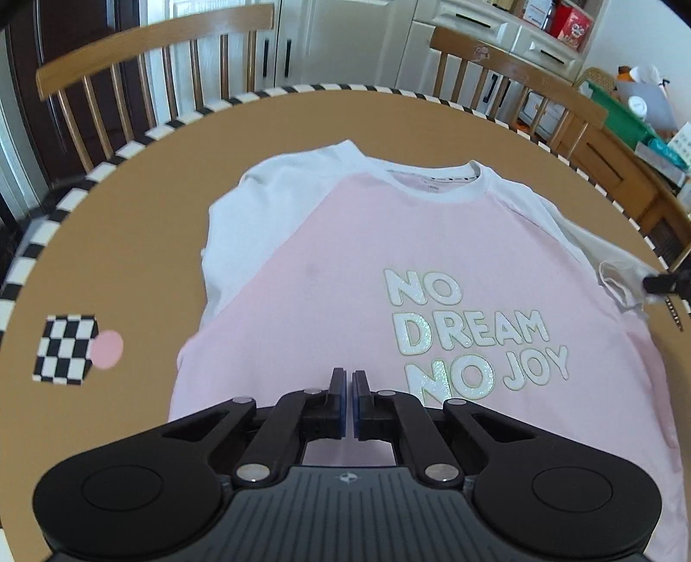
[INFO] the point at (150,231) observed depth (m): 0.218
[INFO] depth of the brown table located at (143,242) (m): 0.211
[INFO] depth to the t-shirt located at (346,268) (m): 0.217
